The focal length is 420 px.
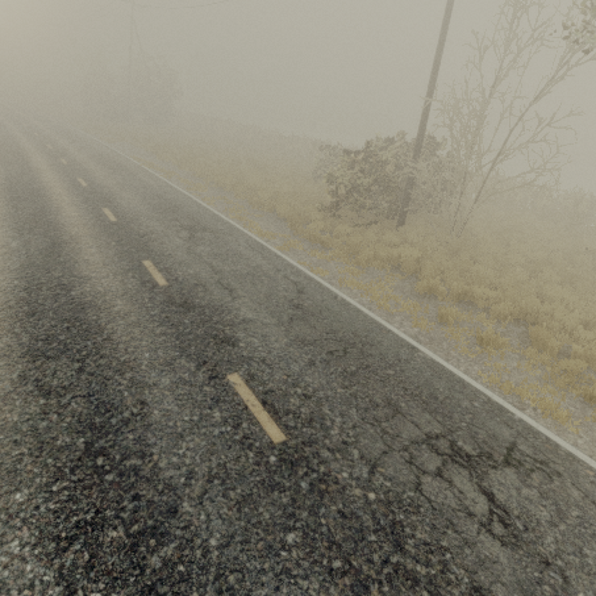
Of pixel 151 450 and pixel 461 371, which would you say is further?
pixel 461 371

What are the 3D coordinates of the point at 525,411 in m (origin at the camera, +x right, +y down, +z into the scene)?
(3.66, 1.77, 6.93)

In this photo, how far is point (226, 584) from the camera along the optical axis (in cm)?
405

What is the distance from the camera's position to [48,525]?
14.5 feet

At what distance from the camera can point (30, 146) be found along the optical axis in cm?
2347

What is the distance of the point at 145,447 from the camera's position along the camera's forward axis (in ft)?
17.4

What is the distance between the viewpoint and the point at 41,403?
5.86 meters

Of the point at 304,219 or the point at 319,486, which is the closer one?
the point at 319,486

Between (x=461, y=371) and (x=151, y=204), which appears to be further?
(x=151, y=204)

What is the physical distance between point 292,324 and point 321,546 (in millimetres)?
4326

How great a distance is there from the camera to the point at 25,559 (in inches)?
163

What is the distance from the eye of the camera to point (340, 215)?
637 inches

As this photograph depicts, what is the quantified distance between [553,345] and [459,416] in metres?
3.59

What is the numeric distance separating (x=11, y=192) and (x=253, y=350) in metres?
12.8

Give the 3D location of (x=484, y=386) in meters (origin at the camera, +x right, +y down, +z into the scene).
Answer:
(3.23, 1.47, 7.41)

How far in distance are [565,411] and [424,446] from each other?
276 cm

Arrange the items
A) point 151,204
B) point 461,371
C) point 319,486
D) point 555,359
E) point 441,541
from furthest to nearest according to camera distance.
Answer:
point 151,204
point 555,359
point 461,371
point 319,486
point 441,541

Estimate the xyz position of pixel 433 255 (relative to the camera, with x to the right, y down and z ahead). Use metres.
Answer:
(4.41, -1.43, 13.51)

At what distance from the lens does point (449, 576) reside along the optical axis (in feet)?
14.0

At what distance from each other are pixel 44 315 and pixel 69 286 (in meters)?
1.18

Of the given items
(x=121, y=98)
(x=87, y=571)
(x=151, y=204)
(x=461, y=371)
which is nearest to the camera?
(x=87, y=571)

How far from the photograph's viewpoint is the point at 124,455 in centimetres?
519
